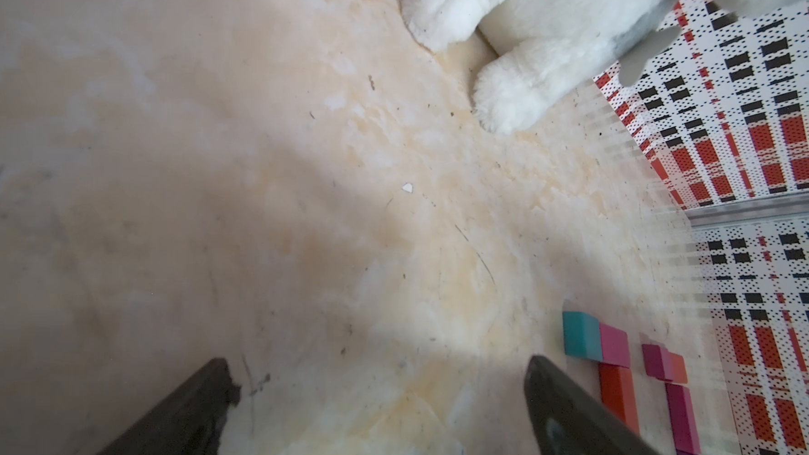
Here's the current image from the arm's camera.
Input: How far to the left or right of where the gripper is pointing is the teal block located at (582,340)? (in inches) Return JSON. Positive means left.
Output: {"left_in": -6.1}
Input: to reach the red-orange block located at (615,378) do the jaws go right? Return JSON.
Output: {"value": true}
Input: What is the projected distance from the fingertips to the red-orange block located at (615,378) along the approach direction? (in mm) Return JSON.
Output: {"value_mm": 100}
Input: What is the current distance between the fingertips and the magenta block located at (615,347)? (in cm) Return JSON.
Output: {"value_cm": 26.7}
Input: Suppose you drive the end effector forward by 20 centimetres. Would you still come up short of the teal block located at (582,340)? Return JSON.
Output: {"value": false}
